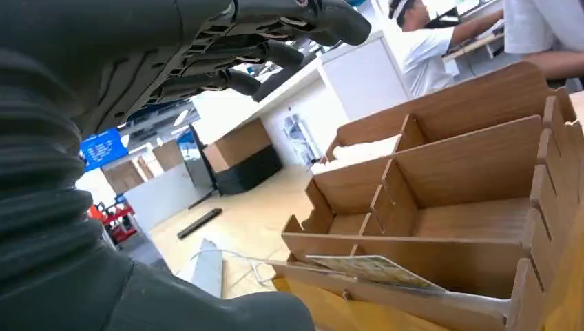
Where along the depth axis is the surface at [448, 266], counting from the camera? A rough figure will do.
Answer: ~16 centimeters.
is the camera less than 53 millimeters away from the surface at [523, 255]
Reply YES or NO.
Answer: NO.
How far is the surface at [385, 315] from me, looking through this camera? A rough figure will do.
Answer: ~18 centimeters.
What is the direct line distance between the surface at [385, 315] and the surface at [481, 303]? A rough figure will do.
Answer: ~6 centimeters.
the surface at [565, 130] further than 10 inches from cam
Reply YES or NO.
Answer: NO.
